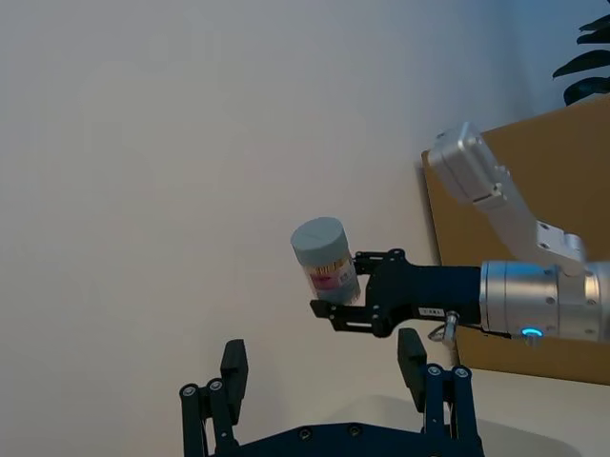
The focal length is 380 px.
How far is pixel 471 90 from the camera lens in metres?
1.26

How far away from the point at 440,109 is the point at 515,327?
895mm

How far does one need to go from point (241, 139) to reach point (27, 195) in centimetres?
28.0

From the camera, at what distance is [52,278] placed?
1.214 feet

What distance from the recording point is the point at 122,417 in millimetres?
395

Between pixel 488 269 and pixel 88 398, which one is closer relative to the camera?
pixel 488 269

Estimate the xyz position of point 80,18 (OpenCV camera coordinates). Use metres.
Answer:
(-0.253, -0.229, 0.416)

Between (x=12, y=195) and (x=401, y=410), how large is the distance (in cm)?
55.1

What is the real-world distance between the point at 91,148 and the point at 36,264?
134mm

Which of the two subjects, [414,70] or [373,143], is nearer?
[373,143]

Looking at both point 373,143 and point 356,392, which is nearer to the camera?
point 356,392

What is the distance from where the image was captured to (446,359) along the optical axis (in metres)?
0.88

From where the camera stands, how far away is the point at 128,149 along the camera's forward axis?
0.44m

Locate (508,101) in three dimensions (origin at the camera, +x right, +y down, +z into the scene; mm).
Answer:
(843, -508, 1557)

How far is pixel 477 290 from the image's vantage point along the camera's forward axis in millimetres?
307

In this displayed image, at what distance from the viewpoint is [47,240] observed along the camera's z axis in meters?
0.37

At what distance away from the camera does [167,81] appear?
1.583 ft

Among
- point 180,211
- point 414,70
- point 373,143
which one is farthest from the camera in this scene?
point 414,70

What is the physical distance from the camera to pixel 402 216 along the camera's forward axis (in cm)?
84.0

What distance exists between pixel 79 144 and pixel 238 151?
209mm

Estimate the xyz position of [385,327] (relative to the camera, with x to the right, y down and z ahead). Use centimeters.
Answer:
(6.8, 9.1, 32.5)

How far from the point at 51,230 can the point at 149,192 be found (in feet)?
0.36

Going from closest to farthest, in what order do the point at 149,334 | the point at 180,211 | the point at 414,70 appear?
the point at 149,334 → the point at 180,211 → the point at 414,70
